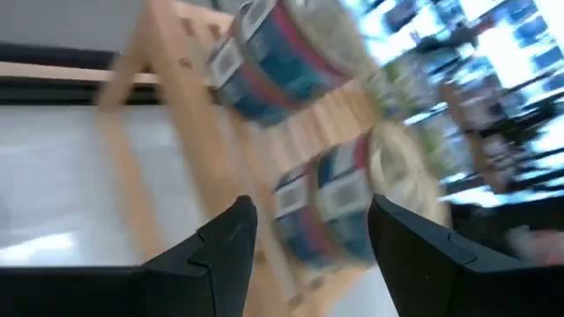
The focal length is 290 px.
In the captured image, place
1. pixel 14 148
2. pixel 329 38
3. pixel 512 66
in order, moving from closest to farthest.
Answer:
pixel 329 38 → pixel 14 148 → pixel 512 66

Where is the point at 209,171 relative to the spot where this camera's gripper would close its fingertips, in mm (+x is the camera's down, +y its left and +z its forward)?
(-13, 59, 74)

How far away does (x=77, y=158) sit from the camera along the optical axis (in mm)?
278

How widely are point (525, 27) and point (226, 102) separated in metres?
3.944

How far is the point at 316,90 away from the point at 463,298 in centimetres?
15.2

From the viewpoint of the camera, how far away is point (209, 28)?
224 millimetres

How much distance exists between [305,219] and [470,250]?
4.61 inches

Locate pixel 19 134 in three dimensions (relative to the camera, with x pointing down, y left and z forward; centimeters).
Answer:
(-2.4, 23.9, 25.5)

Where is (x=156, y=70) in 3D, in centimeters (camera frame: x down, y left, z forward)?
(-6.6, 9.2, 20.4)

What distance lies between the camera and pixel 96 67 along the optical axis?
31.7cm

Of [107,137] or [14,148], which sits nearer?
[14,148]

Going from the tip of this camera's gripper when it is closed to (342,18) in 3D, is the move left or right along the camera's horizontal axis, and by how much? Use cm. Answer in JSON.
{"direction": "right", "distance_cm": 2.8}

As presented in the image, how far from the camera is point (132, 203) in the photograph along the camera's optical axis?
0.296m

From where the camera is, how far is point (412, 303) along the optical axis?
75 mm

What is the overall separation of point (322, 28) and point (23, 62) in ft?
0.959

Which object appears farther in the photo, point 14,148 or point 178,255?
point 14,148

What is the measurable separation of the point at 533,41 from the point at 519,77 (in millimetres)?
402

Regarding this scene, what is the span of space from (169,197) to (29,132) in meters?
0.141

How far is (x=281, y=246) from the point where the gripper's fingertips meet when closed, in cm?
9.8

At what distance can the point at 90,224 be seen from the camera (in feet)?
0.874

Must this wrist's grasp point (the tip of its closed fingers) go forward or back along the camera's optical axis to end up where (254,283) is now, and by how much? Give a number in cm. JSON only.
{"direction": "forward", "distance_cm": 6.4}

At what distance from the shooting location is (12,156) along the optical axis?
0.808 feet

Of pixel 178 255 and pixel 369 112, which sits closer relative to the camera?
pixel 178 255

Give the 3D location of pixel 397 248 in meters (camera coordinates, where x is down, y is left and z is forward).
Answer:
(0.025, -0.033, 0.082)

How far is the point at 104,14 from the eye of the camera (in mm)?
354

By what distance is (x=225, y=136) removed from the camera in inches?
7.77

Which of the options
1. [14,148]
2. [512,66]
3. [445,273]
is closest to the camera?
[445,273]
